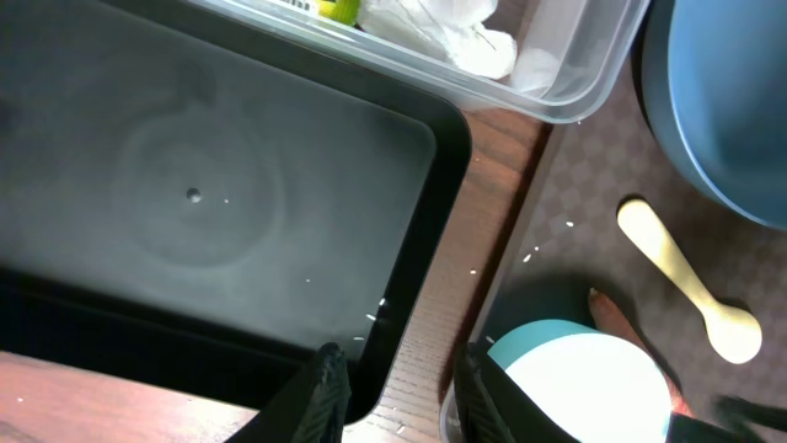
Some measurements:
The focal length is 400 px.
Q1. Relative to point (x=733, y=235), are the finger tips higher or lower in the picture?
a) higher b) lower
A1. b) lower

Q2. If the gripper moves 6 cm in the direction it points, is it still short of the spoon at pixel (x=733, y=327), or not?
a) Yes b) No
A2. a) Yes

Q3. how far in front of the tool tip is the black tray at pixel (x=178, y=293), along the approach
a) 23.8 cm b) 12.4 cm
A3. b) 12.4 cm

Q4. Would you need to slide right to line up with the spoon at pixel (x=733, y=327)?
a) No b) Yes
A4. b) Yes

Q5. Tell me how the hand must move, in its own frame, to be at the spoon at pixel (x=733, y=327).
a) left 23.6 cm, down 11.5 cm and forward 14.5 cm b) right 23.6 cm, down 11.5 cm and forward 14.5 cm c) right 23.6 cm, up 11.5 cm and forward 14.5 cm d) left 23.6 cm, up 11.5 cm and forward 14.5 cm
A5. b) right 23.6 cm, down 11.5 cm and forward 14.5 cm

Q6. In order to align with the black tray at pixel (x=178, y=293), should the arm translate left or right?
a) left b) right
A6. a) left

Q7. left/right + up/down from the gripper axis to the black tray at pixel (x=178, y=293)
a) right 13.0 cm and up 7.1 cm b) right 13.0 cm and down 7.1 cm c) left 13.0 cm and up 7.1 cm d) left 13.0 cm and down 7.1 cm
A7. d) left 13.0 cm and down 7.1 cm

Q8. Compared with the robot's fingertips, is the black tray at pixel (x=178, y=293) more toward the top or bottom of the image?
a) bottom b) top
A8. b) top

